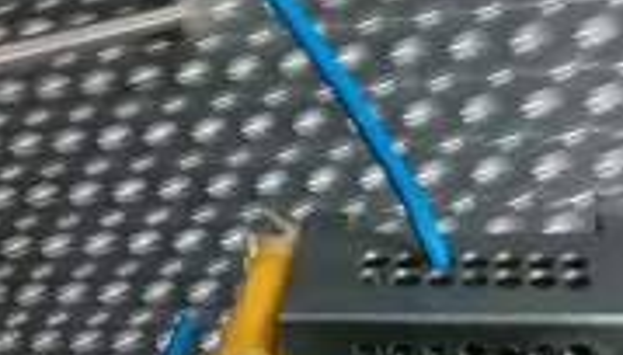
The z-distance from the camera to the grey connector at [468, 283] is 11.8 centimeters.
The estimated depth of the spot at pixel [203, 182] from the camera is 38.1 centimeters.
The spot at pixel [234, 217] lies at roughly 38.0 centimeters from the camera.
By my estimate, the spot at pixel [544, 29] is 30.5 centimeters from the camera.
